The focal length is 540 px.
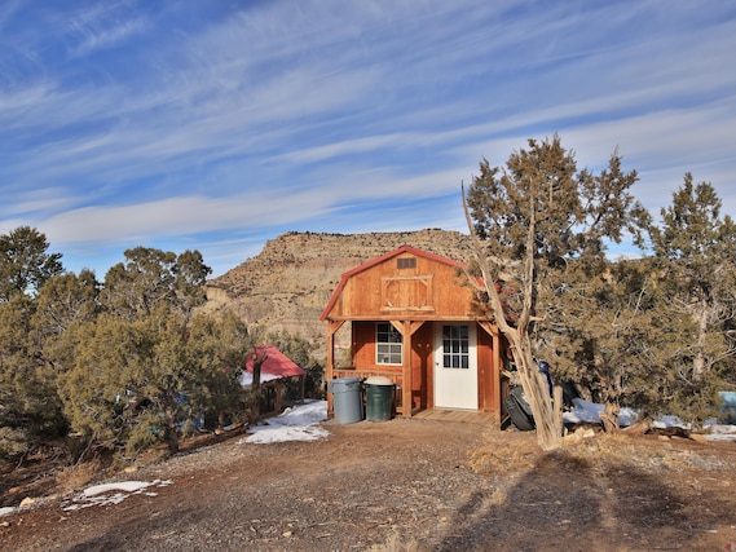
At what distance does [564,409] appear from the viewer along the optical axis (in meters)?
13.9

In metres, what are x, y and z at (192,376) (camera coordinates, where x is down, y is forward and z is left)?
(2.05, 10.84, 3.57)

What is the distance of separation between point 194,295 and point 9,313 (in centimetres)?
1132

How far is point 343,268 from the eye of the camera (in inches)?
2552

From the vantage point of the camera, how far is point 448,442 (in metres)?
10.2

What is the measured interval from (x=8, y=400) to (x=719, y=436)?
1506 centimetres

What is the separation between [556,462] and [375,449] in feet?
10.5

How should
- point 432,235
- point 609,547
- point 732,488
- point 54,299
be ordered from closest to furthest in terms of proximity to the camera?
point 609,547 → point 732,488 → point 54,299 → point 432,235

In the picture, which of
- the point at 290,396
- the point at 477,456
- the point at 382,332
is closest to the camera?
the point at 477,456

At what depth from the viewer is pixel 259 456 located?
31.6 feet

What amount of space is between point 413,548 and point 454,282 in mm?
8025

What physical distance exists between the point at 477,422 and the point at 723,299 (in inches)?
317

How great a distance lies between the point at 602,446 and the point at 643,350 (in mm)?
2116

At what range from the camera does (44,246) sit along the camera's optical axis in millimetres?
27828

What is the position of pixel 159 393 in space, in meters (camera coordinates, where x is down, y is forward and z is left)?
(2.36, 10.67, 4.17)

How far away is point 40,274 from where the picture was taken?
27.1m

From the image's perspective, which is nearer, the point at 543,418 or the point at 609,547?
the point at 609,547

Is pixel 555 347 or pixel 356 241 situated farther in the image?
pixel 356 241

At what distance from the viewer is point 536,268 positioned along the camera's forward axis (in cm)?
1119

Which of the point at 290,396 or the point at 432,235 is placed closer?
the point at 290,396

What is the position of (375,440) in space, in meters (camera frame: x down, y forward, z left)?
(3.26, 10.70, -0.15)

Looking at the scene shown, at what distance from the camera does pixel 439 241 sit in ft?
210

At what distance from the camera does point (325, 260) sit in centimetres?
6731
